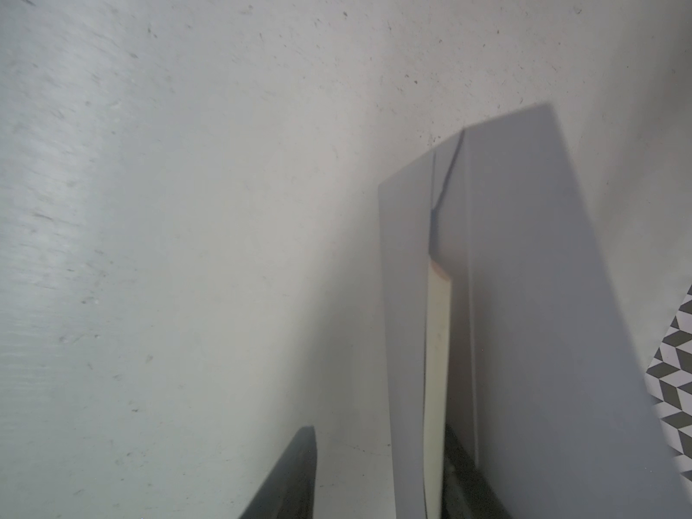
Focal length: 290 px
3D distance between pixel (227, 451) and pixel (208, 49)	20.6 centimetres
3D distance between pixel (259, 234) and pixel (159, 229)	4.7 centimetres
3D distance between pixel (360, 387) and pixel (266, 116)	17.6 centimetres
pixel (208, 49) camera distance	12.7 centimetres
excess range of pixel (266, 116) relative to pixel (442, 480)	7.1 centimetres
depth of pixel (259, 234)	15.6 centimetres
estimated depth of pixel (360, 387)	21.3 centimetres
pixel (227, 451) vs pixel (159, 229) closest	Pixel (159, 229)
